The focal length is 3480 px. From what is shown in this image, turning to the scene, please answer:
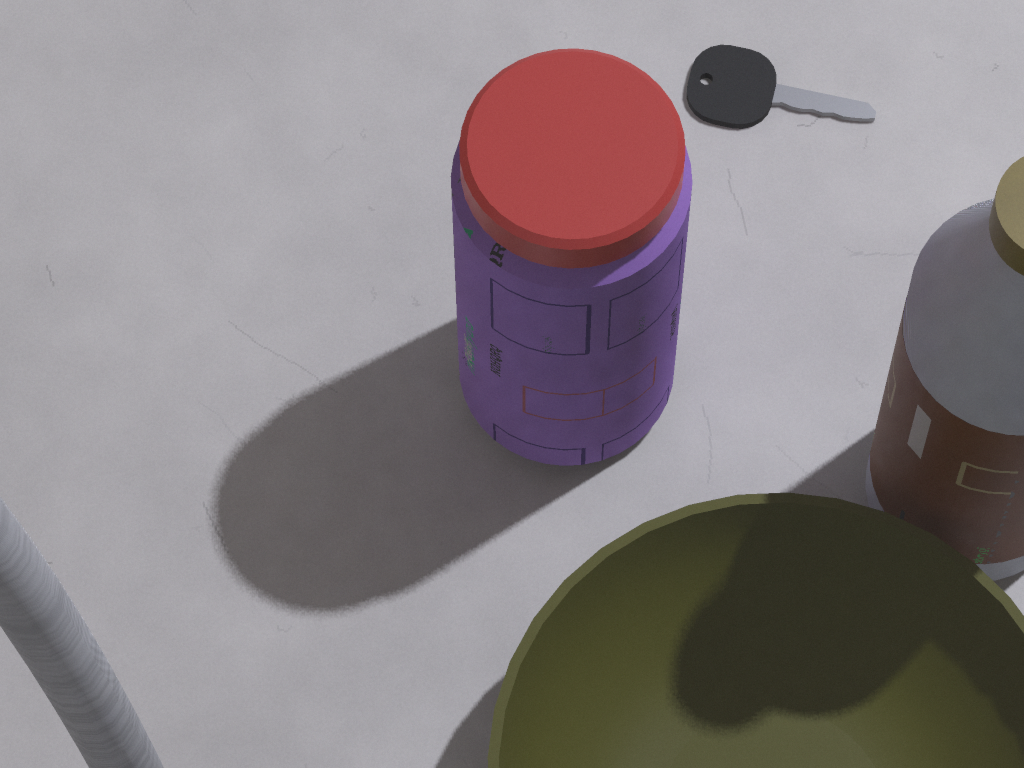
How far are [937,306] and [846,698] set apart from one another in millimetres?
147

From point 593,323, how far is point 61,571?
7.35 inches

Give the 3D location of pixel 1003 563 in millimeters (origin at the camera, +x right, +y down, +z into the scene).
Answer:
(140, 51, 989)

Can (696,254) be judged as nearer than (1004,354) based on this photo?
No

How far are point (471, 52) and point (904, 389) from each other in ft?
0.70

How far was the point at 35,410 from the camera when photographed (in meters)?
1.02

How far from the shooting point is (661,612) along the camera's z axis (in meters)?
0.98

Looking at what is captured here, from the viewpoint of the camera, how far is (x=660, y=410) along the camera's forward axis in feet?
3.32

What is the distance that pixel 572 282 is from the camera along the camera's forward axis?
899mm

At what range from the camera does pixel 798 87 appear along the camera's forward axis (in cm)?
106.6

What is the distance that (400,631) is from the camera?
99.6cm

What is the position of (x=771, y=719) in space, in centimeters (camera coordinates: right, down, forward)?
(7.3, 9.5, 98.1)

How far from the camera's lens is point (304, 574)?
1003 mm

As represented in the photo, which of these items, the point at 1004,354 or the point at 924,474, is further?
the point at 924,474

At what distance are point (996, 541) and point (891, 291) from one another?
10.0 cm

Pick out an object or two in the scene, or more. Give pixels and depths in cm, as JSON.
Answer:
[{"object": "key", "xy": [755, 91], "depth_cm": 106.2}]

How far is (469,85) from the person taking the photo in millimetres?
1067

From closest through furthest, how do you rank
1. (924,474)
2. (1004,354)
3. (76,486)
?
(1004,354), (924,474), (76,486)
